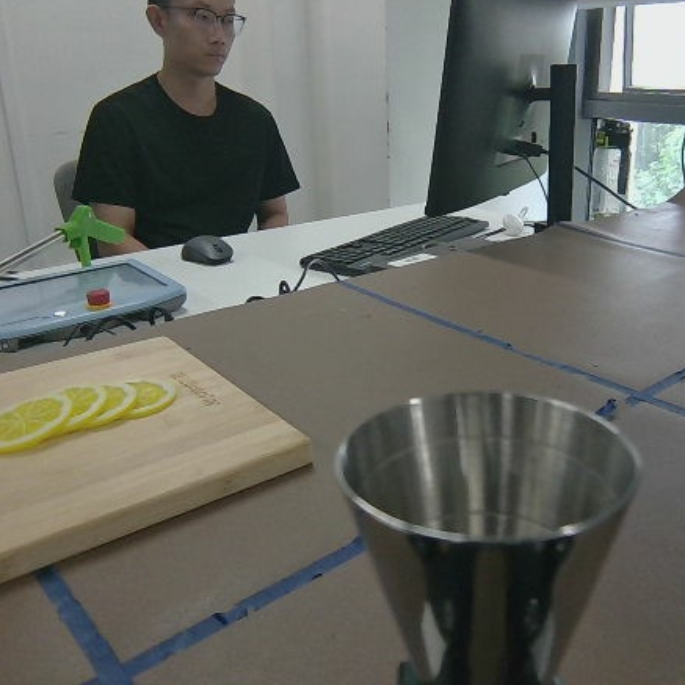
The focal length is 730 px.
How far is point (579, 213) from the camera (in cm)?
123.7
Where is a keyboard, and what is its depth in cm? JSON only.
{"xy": [359, 253], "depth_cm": 128.2}
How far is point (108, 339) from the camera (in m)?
0.658
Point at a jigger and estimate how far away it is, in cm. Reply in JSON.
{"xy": [513, 560], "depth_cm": 17.5}
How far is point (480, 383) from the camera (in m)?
0.576
